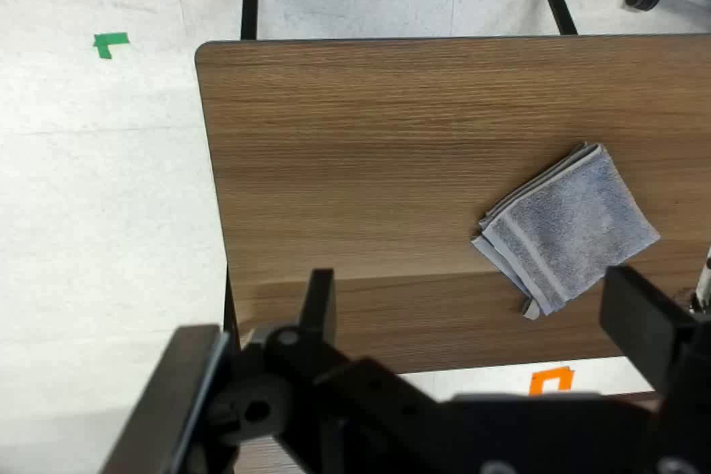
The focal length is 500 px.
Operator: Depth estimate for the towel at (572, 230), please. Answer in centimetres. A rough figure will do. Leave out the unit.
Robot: 64
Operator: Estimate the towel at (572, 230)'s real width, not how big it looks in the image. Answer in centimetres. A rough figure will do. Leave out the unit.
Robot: 19
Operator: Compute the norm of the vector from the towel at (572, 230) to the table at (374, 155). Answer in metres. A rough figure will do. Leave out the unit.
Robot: 0.27
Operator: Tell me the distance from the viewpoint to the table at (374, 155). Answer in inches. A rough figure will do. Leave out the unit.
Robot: 22
